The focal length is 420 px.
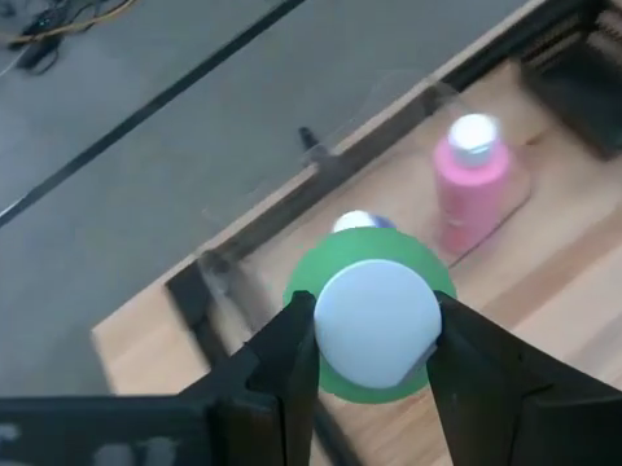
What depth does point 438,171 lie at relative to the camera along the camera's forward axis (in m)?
0.293

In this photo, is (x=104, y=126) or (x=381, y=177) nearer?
(x=381, y=177)

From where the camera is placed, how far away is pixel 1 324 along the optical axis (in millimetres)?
1671

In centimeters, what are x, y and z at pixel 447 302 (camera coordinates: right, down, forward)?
(3.1, 1.6, 9.4)

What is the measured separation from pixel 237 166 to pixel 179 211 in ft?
0.914

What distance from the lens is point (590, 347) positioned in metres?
0.339

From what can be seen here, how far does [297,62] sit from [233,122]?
1.191 ft

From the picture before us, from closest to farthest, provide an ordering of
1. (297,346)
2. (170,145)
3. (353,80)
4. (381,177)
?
(297,346) → (381,177) → (353,80) → (170,145)

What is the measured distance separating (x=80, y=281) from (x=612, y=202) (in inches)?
67.53

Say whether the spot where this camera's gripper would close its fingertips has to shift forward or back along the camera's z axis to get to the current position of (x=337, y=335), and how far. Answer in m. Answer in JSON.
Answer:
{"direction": "back", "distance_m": 0.020}

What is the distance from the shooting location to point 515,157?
1.398 ft

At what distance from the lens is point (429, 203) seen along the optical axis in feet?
1.419

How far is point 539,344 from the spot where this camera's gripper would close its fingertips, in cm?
31.4

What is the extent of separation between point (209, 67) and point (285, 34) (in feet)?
1.212

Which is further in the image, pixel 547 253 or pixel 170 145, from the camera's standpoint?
pixel 170 145

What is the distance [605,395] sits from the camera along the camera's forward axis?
0.179ft

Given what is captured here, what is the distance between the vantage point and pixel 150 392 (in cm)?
45.5

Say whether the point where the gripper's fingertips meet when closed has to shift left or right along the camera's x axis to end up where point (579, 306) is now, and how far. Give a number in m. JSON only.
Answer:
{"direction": "right", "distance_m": 0.221}

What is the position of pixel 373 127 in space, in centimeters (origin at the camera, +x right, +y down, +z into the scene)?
(7.0, -11.7, 46.3)

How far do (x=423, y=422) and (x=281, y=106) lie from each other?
148.9 cm

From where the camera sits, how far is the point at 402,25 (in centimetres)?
165.5

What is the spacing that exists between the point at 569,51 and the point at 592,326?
0.996ft

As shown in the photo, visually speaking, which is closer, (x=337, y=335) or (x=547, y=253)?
(x=337, y=335)

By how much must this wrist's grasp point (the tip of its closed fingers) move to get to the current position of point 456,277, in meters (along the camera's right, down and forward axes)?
(0.124, 0.023, 0.287)

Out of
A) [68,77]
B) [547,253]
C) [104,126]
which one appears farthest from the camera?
[68,77]

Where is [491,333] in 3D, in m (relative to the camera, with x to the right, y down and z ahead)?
(0.034, 0.019, 0.077)

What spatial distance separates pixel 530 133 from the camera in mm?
431
